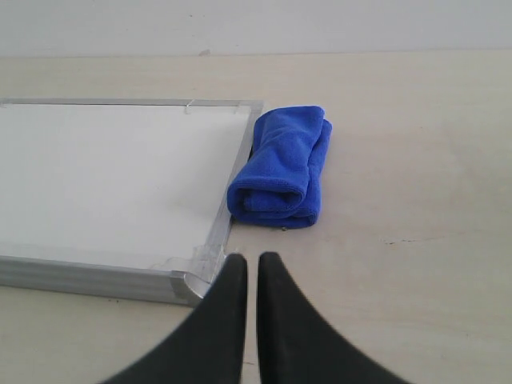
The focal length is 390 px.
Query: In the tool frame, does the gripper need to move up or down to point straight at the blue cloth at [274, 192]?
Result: Down.
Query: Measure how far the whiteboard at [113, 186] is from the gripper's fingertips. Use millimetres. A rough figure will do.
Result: About 342 mm.
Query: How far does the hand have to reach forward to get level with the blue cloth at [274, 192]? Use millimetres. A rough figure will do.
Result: About 212 mm.
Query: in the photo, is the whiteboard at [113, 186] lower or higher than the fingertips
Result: Higher.
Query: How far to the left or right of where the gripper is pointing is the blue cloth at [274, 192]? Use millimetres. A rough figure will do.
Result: Right 20 mm.
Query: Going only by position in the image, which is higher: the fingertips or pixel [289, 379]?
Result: The fingertips.
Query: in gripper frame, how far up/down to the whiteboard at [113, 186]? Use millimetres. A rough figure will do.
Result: Down 87 mm.
